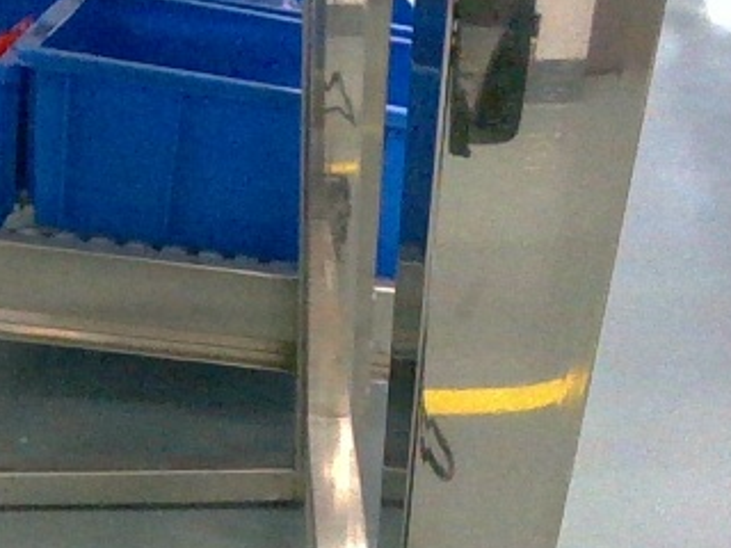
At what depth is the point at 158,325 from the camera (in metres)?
0.884

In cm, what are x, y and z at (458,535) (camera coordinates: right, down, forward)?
(2.4, 6.8, 23.5)

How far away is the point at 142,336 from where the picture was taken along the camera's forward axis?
0.886m

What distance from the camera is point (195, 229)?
0.895m

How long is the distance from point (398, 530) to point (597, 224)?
0.096m

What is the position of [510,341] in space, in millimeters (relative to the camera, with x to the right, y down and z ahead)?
(32, 16, 210)

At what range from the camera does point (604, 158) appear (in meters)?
0.192

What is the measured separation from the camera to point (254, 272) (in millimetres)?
872

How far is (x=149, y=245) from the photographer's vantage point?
894 millimetres

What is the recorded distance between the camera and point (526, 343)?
0.210 m

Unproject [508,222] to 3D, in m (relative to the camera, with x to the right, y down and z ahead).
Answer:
(0.029, -0.010, 0.197)

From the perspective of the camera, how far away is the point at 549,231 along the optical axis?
199mm

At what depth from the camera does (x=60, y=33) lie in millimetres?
894
